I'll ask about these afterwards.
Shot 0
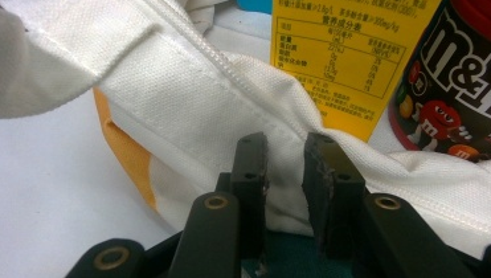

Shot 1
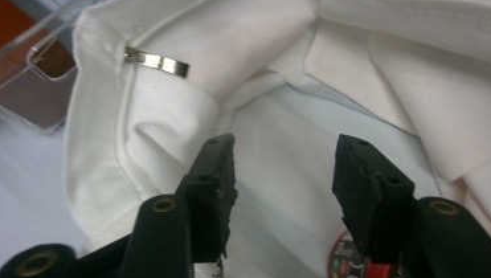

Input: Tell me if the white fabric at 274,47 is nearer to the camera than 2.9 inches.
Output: Nope
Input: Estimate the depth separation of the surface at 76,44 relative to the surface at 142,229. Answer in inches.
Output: Approx. 3 inches
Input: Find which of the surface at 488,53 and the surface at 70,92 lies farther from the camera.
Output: The surface at 70,92
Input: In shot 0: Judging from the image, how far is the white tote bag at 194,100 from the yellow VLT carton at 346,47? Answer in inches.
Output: Approx. 2 inches
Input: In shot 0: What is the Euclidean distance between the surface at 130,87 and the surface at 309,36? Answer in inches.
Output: Approx. 2 inches
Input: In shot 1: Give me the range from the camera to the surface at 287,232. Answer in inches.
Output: Approx. 8 inches
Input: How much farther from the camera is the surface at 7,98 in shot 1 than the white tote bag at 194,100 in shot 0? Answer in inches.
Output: 3 inches
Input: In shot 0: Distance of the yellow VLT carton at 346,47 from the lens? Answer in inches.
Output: Approx. 3 inches
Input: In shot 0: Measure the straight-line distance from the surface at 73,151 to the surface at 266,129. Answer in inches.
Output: Approx. 4 inches
